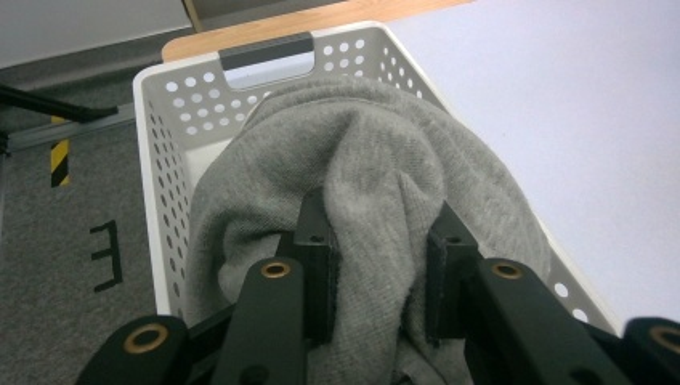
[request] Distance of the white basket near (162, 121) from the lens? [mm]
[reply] 283 millimeters
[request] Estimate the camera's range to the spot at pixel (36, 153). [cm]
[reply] 116.9 centimeters
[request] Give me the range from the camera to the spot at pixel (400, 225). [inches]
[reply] 3.3 inches
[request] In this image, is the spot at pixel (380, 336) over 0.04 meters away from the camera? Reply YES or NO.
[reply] YES
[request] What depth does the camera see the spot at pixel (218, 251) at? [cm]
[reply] 11.6 centimeters
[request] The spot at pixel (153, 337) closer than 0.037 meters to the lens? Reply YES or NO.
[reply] NO
